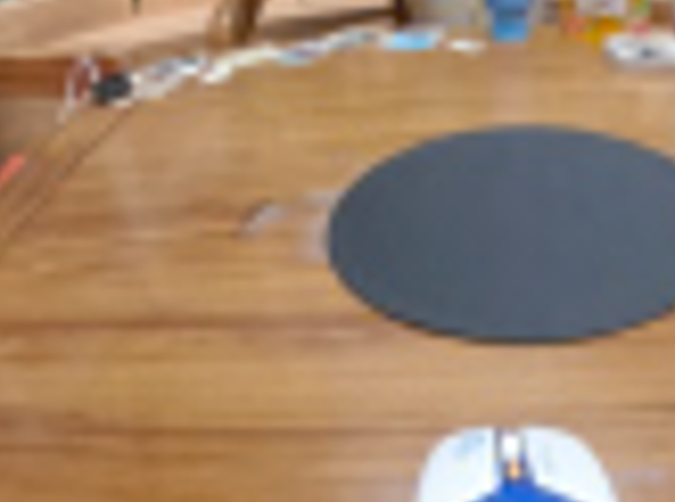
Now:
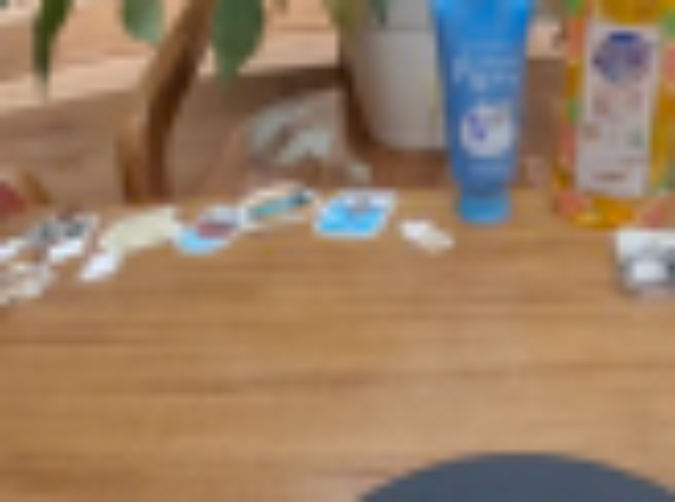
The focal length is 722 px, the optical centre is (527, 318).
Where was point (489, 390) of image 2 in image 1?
[508, 106]
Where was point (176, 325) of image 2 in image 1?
[281, 92]
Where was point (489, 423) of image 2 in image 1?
[507, 118]
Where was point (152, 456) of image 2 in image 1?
[265, 145]
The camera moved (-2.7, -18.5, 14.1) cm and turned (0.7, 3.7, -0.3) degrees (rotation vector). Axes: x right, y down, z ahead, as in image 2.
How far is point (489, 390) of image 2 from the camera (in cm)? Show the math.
Match in image 1: (508, 106)
Lens distortion: too large to triangulate
Depth by eye ≈ 36.7 cm
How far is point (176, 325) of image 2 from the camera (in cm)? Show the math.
Match in image 1: (281, 92)
Lens distortion: too large to triangulate
Depth by eye ≈ 39.8 cm
